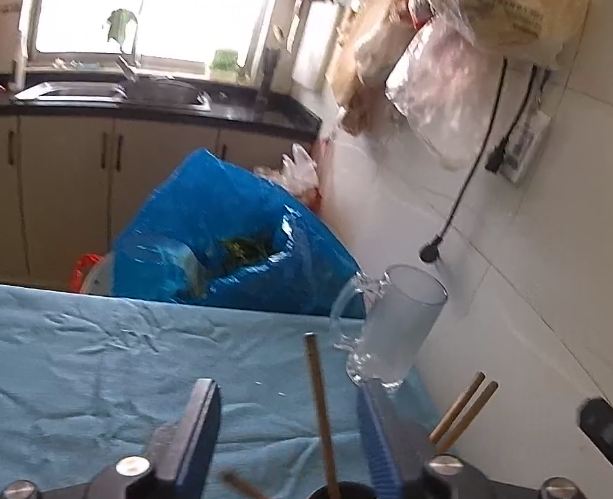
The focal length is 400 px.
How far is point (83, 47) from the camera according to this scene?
1541mm

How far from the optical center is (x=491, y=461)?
492 millimetres

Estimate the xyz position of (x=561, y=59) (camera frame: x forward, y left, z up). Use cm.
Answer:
(44.2, -36.8, 28.3)

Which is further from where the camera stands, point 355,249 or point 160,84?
point 160,84

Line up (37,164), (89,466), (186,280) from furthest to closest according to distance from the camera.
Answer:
(37,164), (186,280), (89,466)

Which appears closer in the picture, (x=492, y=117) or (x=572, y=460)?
(x=572, y=460)

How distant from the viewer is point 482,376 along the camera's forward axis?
0.25 metres

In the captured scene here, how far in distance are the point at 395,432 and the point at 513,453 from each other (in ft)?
1.70

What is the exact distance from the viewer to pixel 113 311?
0.47m

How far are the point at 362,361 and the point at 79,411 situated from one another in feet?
1.11

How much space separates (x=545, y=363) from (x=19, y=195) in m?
1.62

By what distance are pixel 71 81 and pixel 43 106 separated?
50.3 centimetres

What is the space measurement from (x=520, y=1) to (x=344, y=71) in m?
0.63

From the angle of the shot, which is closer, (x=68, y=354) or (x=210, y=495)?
(x=210, y=495)

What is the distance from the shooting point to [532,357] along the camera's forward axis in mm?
470

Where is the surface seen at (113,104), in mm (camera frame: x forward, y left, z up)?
(1196, 654, 516)

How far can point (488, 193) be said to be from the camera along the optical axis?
0.59 meters

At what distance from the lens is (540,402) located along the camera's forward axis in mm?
440

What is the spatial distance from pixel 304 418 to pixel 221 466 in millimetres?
116

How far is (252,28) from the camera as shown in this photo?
5.558ft

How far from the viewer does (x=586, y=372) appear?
15.10 inches

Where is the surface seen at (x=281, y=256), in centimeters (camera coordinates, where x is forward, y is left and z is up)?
(62.3, 3.9, -1.1)

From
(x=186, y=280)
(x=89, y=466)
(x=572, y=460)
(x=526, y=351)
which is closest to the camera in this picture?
(x=89, y=466)
